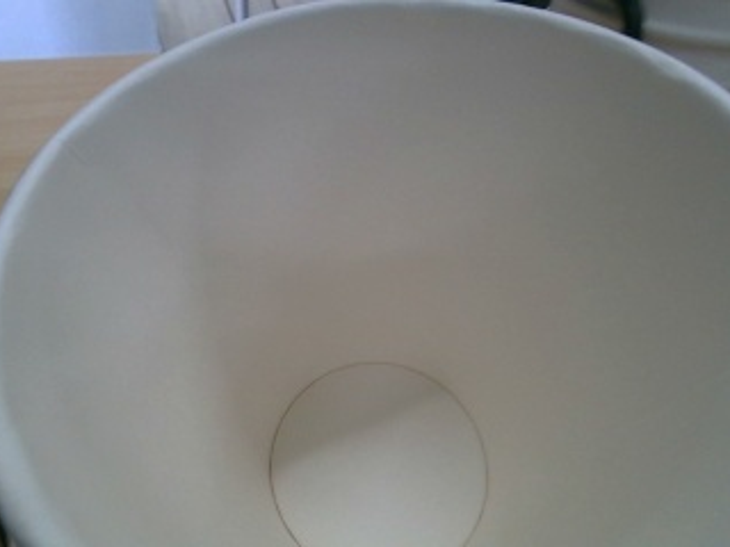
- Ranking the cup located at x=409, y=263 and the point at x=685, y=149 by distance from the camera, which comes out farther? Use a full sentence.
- Between the cup located at x=409, y=263 and the point at x=685, y=149, the object deeper in the scene is the cup located at x=409, y=263.
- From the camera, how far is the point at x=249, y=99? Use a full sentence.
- The camera sees the point at x=249, y=99 at a depth of 98 mm.
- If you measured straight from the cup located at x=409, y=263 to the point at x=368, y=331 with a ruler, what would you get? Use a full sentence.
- From the cup located at x=409, y=263 to the point at x=368, y=331 it is 31 mm.
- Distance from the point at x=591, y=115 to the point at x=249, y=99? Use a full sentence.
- distance from the point at x=249, y=99 to the point at x=591, y=115 is roughly 66 mm
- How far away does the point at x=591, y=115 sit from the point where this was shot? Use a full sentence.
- Along the camera's viewing axis, the point at x=591, y=115 is 95 mm out.
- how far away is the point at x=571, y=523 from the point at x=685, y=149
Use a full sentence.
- The vector from the point at x=685, y=149 to the point at x=571, y=523 has a length of 72 mm.
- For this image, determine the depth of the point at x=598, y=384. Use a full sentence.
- The distance between the lens and the point at x=598, y=384 is 109 mm.
